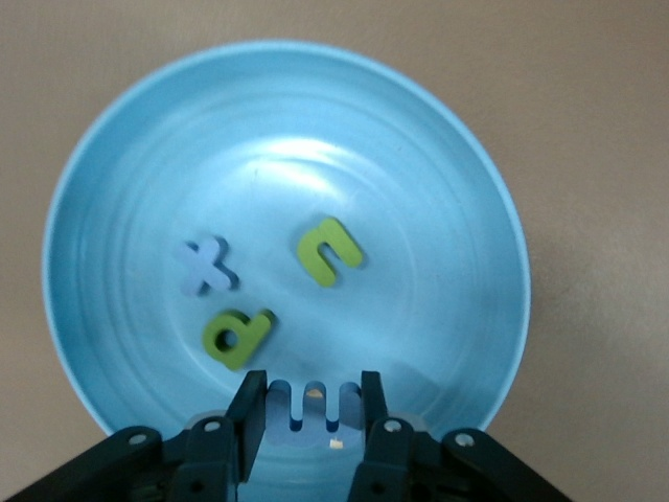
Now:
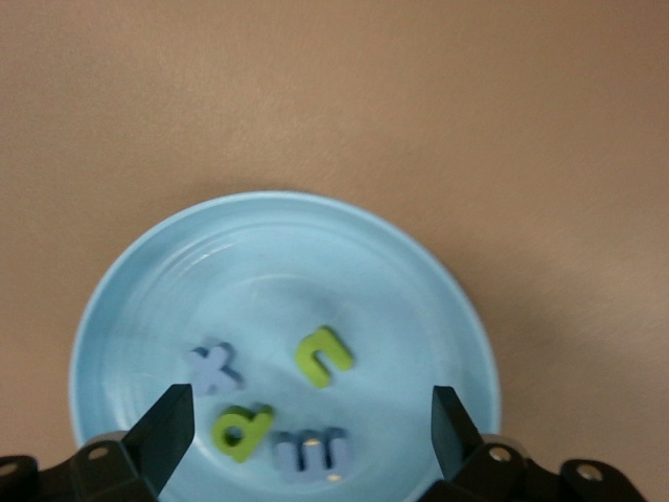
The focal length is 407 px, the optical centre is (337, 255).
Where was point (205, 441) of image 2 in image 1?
[195, 346]
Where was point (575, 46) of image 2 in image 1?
out of view
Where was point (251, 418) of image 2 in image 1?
[246, 321]
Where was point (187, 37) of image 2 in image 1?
out of view
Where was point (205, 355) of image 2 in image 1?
[196, 249]
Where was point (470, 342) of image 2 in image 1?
[501, 232]
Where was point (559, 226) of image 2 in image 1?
[609, 108]
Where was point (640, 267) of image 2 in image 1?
out of view
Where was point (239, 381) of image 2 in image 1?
[235, 278]
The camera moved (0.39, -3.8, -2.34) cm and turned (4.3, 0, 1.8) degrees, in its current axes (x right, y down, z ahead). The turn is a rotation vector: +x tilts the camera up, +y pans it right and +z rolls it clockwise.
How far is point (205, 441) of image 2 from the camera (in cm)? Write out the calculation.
Match in image 1: (195, 346)
Lens distortion: small
Corrected for the turn = (195, 346) rotated by (-4.3, 0, -1.8) degrees = (196, 383)
Parallax in y = 383 - 441 = -58 px
Pixels from centre = 383 - 255 = 128 px
Depth = (focal length * move down - pixels from centre * move ahead) / parallax = (407 * (-3.8) - 128 * (-2.34)) / (-58) = (-1546.6 - (-299.52)) / (-58) = -1247.08 / (-58) = 21.5 cm
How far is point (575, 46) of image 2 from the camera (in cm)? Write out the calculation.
Match in image 1: out of view, so can't triangulate
Estimated depth: about 18.6 cm
